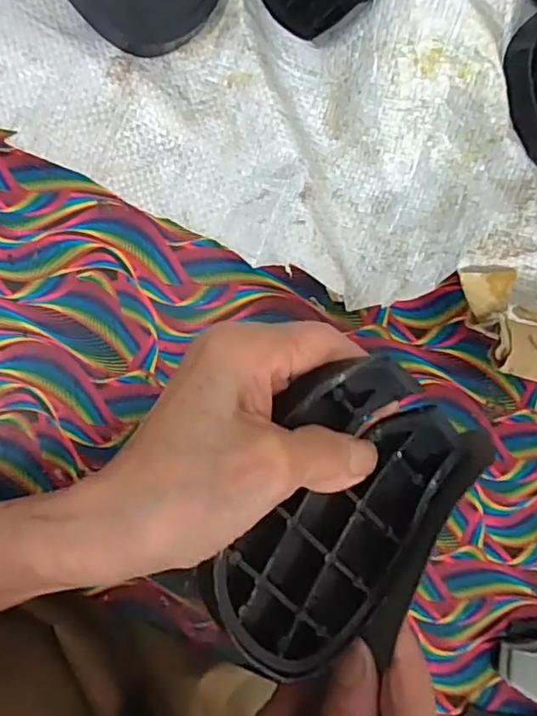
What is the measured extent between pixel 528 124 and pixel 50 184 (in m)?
0.248

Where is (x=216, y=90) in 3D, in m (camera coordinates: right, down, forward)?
(-0.028, -0.147, 0.304)

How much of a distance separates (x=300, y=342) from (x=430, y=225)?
116 millimetres

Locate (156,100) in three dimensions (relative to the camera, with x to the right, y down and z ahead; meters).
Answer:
(-0.059, -0.135, 0.289)

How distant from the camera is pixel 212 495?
0.192 metres

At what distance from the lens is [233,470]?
192 mm

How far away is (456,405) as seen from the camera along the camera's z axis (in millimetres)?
325

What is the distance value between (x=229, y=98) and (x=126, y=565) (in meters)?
0.238

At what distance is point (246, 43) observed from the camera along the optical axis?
0.980ft

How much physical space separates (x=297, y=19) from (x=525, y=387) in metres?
0.237

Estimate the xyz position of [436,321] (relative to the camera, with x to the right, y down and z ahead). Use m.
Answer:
(0.092, -0.021, 0.324)

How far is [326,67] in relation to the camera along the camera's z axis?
302mm

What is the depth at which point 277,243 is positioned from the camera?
0.946 ft

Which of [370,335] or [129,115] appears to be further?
[370,335]

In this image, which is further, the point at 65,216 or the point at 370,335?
the point at 370,335

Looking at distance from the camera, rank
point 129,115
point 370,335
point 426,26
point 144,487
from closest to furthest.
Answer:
point 144,487 < point 426,26 < point 129,115 < point 370,335

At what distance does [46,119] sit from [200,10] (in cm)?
10.4

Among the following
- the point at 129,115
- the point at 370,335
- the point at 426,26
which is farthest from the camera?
the point at 370,335

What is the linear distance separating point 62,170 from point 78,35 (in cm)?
7.1

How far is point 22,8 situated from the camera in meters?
0.276

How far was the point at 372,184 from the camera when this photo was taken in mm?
312

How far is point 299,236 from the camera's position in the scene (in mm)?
288
